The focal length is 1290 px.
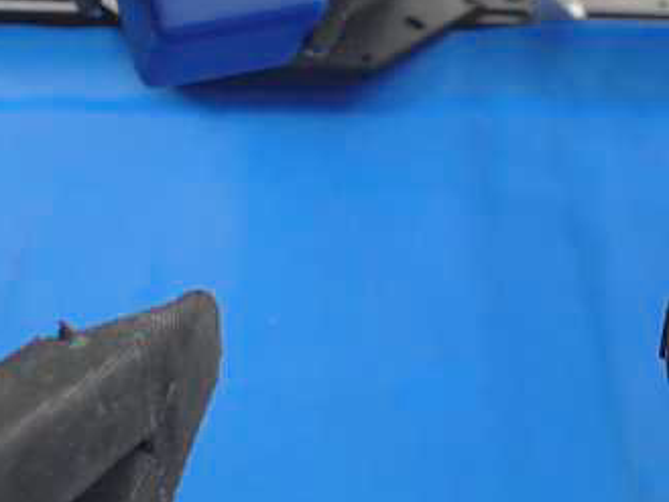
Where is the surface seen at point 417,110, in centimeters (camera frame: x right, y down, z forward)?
(4.0, -6.8, 62.6)

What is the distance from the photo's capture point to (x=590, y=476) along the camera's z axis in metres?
0.48

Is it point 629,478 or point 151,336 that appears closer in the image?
point 151,336

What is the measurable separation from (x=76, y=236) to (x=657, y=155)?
0.890 ft

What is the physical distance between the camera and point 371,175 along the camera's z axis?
59.3 centimetres

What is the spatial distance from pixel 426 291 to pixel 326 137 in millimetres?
105

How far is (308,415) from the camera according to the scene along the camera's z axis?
0.50 m

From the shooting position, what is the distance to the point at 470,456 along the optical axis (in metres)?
0.49

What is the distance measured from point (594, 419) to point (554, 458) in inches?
1.02

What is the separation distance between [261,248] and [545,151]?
0.484 feet

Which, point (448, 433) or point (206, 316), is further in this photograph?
point (448, 433)

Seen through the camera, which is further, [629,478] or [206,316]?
[629,478]

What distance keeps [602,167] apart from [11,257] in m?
0.27

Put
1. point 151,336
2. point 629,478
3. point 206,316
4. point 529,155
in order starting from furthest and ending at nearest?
point 529,155, point 629,478, point 206,316, point 151,336

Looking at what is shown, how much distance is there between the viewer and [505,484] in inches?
18.78

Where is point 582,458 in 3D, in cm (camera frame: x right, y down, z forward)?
(9.4, 7.9, 48.6)

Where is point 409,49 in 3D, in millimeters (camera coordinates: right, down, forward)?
(37, -98, 629)

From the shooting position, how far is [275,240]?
0.56m

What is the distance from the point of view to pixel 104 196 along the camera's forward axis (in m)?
0.58

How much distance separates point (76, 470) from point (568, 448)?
390mm

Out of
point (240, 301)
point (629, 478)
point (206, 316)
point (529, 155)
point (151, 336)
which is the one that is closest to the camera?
point (151, 336)

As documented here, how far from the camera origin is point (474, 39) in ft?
2.13

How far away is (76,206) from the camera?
57.4 centimetres
